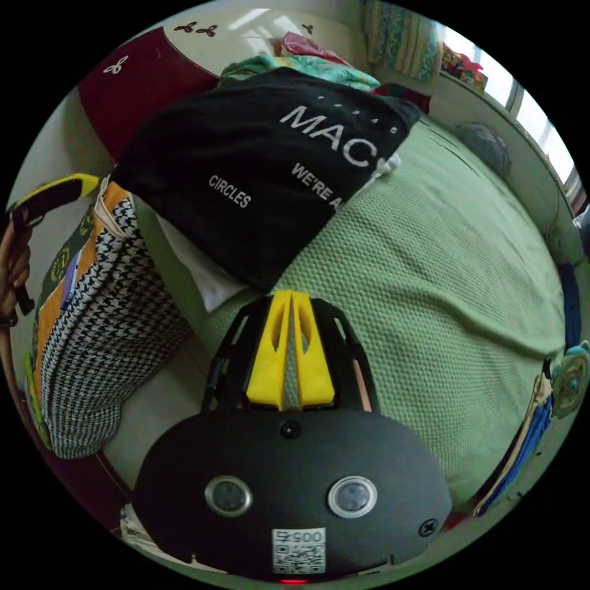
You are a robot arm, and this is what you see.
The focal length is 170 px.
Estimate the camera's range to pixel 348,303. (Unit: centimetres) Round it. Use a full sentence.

Pixel 348,303 sits 18 cm from the camera.

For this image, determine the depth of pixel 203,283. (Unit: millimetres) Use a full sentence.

Pixel 203,283 sits 181 mm from the camera.

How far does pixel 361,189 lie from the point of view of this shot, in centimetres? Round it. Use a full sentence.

Measured from the camera, pixel 361,189 is 20 cm away.

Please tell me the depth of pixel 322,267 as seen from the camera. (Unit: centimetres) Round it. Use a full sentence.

The z-distance from the camera to pixel 322,267 is 20 cm.

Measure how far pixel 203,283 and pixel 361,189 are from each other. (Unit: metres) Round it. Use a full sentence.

A string stretched from pixel 203,283 to pixel 361,189 would measure 0.24 m.

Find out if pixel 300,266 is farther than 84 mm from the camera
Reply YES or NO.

YES

